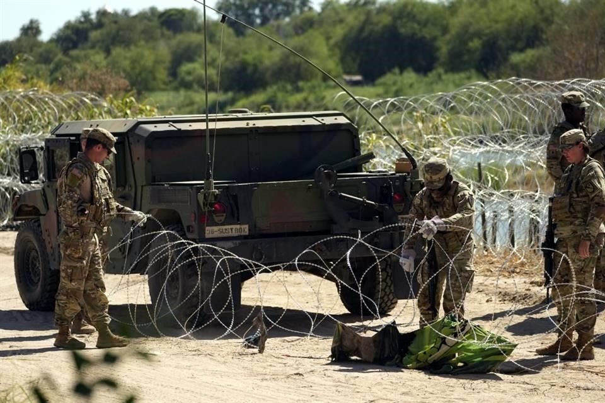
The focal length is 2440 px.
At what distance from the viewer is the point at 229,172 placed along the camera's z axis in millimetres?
21219

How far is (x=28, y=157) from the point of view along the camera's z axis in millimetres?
22453

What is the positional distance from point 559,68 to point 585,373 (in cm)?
5101

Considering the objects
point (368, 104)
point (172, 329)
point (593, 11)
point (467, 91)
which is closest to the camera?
point (172, 329)

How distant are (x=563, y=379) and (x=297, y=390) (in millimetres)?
1854

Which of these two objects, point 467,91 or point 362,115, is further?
point 362,115

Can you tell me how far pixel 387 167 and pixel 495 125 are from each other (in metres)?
25.6

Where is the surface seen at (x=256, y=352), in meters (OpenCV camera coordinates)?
(-0.33, 1.09, 17.56)

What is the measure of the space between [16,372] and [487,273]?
11311mm

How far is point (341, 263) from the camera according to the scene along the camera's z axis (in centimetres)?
2047

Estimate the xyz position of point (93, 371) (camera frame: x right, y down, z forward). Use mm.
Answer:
(-608, 494, 7094)

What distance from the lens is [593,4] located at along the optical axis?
241 feet

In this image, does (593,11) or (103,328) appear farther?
(593,11)

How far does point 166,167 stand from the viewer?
20750mm

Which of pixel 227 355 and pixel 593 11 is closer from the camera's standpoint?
pixel 227 355

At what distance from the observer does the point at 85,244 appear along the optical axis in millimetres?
17812

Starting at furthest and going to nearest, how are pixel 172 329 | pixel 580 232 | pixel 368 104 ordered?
pixel 368 104, pixel 172 329, pixel 580 232

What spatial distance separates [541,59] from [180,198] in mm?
58736

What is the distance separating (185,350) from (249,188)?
6.65 ft

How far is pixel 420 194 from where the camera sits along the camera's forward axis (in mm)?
17484

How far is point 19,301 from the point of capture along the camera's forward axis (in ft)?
79.6

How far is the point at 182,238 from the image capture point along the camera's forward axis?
19422 millimetres

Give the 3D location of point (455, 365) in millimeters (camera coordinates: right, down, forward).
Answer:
(996, 1070, 15883)
